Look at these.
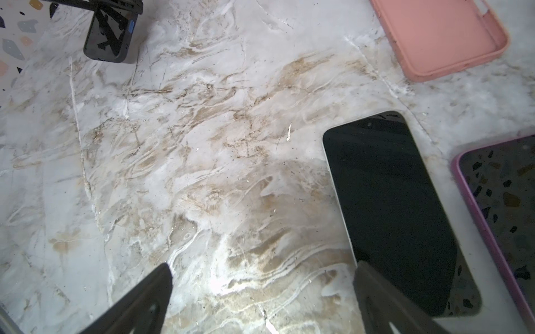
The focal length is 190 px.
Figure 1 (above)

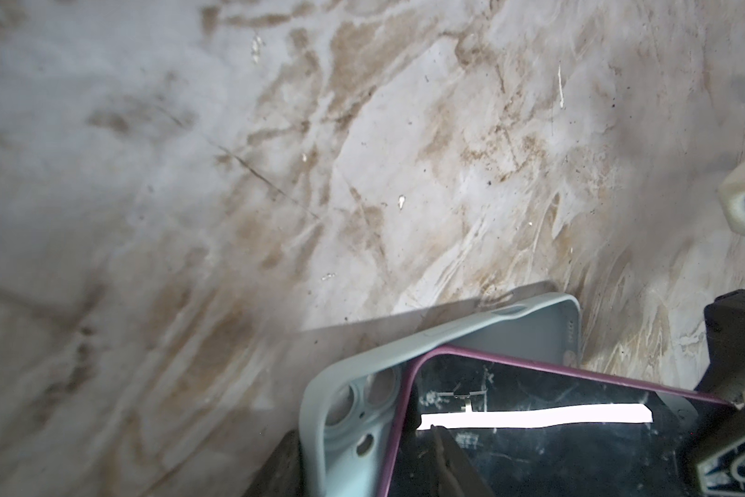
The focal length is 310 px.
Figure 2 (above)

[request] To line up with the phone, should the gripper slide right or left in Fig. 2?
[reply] right
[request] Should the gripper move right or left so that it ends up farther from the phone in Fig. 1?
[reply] left
